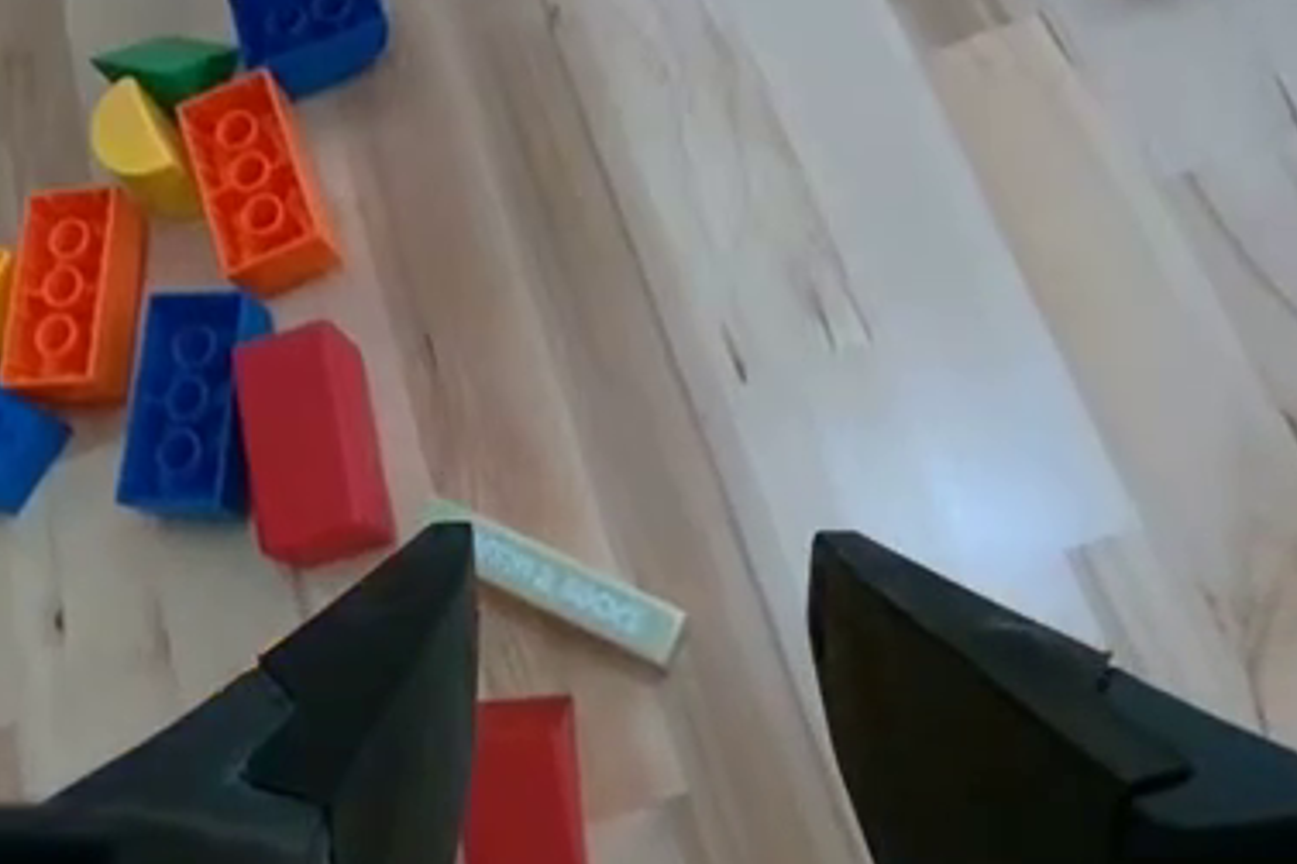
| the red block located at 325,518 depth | 0.294m |
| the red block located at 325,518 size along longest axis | 0.063m |
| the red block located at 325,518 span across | 0.035m |
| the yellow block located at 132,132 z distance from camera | 0.343m |
